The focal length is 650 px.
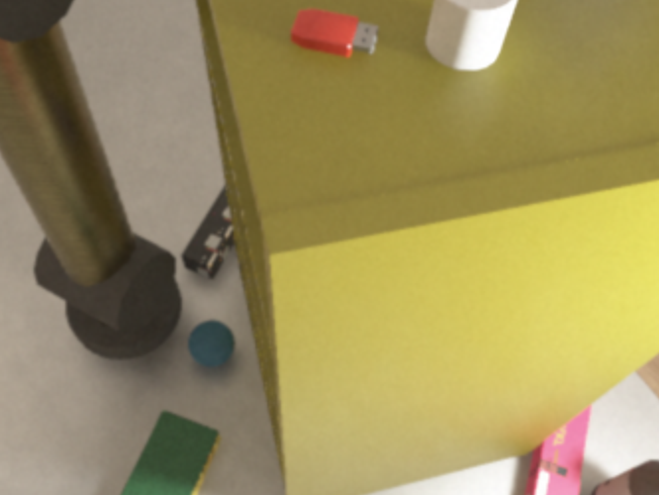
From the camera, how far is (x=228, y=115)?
44.5 cm

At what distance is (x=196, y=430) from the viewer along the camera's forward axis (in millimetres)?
741

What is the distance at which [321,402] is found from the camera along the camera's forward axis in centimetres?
39.2

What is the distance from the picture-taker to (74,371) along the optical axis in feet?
2.63

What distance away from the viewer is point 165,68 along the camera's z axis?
3.517ft

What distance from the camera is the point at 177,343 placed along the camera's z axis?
827 mm

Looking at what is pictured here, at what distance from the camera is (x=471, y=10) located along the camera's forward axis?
0.824ft

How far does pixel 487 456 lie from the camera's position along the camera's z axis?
719 millimetres
